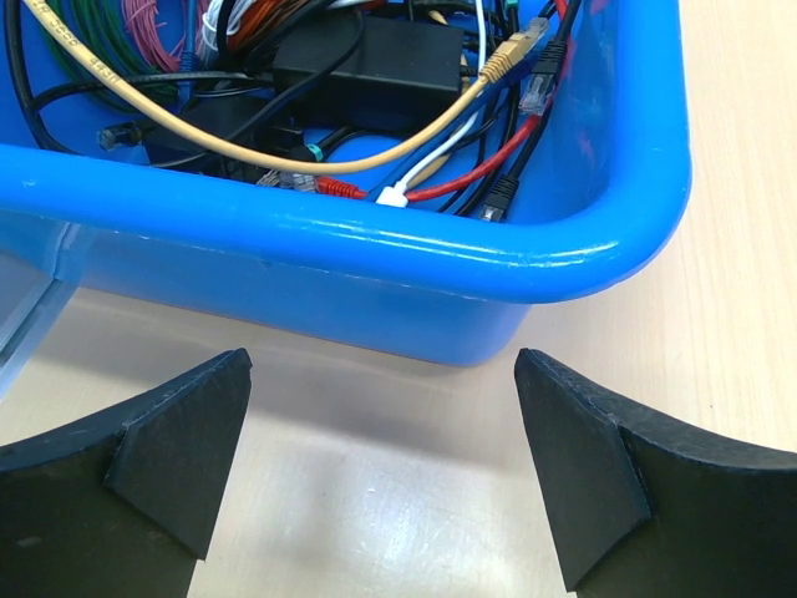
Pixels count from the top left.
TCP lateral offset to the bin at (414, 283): Right by 0.9 cm.
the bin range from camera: 11.4 cm.
